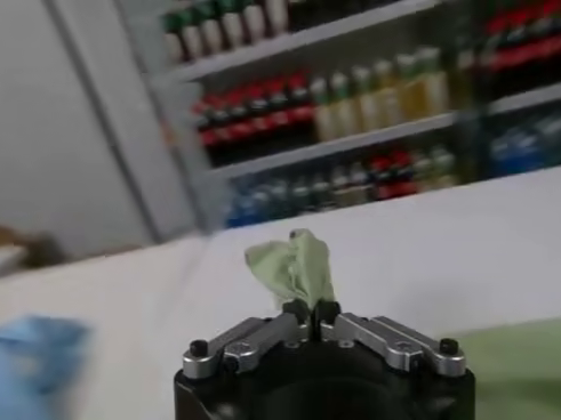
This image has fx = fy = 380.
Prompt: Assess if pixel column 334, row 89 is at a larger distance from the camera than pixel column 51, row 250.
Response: No.

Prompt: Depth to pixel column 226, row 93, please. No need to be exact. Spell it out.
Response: One hundred forty centimetres.

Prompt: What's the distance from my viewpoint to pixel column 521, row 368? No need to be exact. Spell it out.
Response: Twenty-nine centimetres.

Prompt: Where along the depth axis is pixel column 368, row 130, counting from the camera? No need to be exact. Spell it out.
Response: One hundred twenty-six centimetres.

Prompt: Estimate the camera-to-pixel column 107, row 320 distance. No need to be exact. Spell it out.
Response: Fifty-four centimetres.

